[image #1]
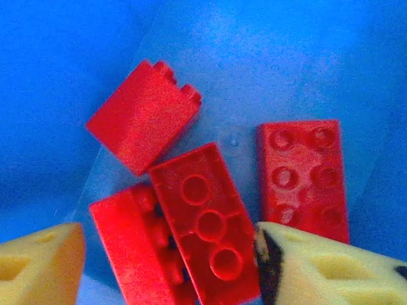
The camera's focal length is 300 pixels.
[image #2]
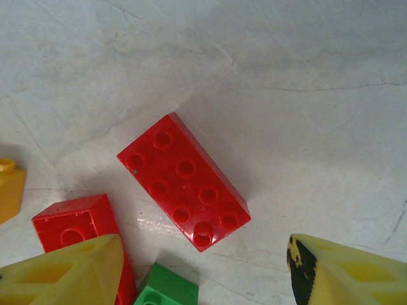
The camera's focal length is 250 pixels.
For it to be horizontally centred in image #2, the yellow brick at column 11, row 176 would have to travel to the right.
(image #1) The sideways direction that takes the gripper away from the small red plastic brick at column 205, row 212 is left.
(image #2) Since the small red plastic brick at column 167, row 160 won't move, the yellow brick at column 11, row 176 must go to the right in the image to meet it.
